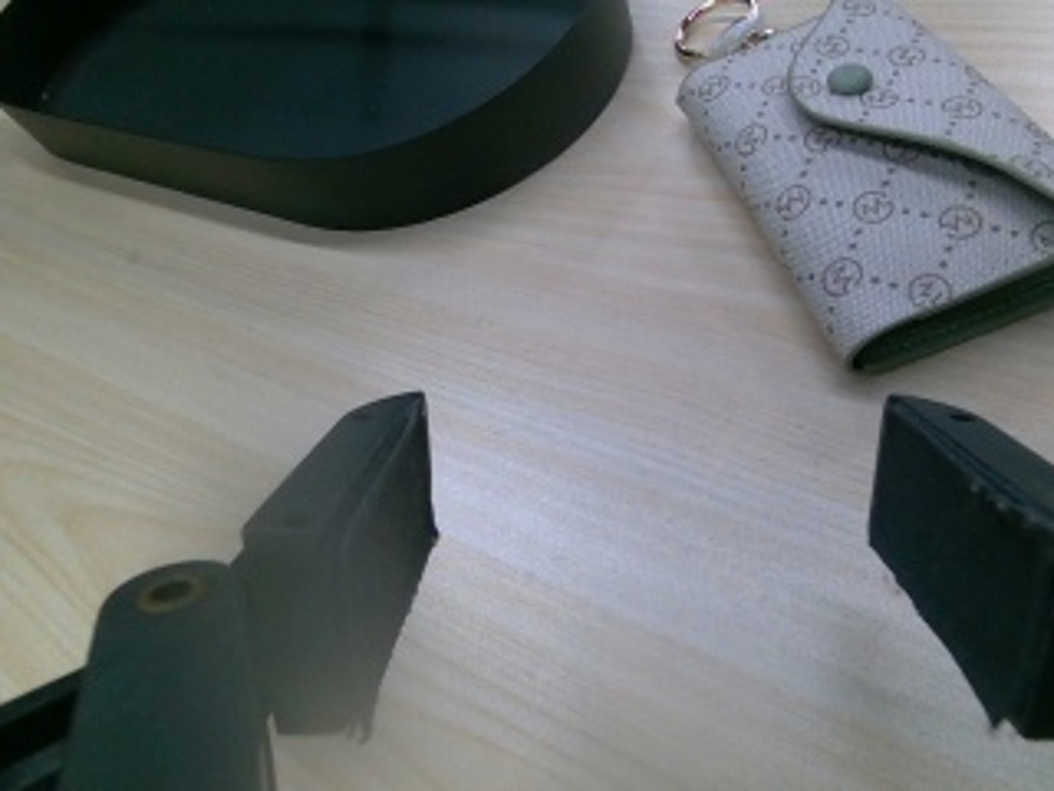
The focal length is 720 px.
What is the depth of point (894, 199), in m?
0.15
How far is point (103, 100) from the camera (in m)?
0.31
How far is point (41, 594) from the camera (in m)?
0.18
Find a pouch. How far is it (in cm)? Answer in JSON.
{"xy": [897, 182], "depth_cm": 15.6}
